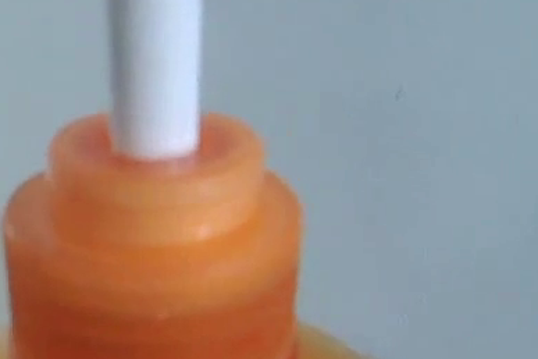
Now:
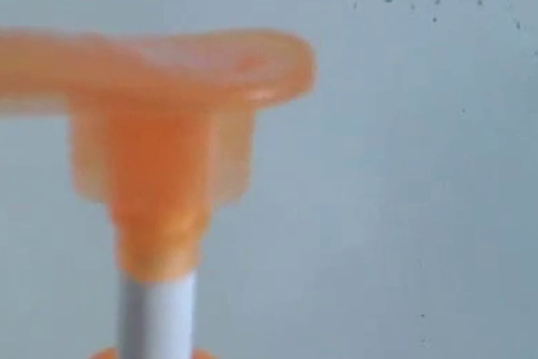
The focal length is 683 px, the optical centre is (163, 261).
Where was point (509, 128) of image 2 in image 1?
out of view
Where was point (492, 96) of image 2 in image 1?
out of view
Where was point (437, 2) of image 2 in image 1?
out of view
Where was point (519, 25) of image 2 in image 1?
out of view
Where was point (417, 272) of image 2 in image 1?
out of view
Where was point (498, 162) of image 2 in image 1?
out of view
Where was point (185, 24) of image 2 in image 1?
out of view
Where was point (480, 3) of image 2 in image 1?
out of view
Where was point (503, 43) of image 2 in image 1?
out of view
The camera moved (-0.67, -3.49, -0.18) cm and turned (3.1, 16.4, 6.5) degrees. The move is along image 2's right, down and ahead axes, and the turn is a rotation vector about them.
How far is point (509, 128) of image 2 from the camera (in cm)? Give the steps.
In image 1: out of view, so can't triangulate
Estimated depth ~ 32.3 cm
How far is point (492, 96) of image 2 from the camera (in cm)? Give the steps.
In image 1: out of view, so can't triangulate
Estimated depth ~ 31.8 cm
